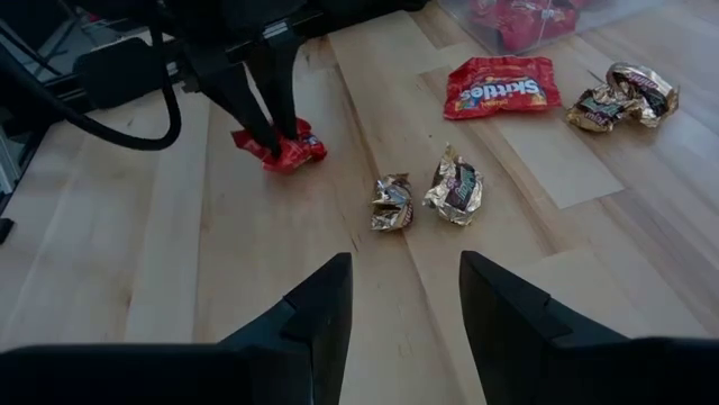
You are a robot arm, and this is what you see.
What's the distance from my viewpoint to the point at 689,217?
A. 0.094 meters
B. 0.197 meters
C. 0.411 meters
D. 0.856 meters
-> B. 0.197 meters
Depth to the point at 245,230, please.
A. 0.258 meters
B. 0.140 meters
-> A. 0.258 meters
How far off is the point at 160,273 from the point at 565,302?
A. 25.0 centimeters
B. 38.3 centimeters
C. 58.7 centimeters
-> A. 25.0 centimeters
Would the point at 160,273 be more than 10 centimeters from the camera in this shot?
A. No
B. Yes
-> B. Yes
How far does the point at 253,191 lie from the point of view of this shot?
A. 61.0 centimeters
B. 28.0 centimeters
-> B. 28.0 centimeters
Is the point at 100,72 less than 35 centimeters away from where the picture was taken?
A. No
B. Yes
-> B. Yes
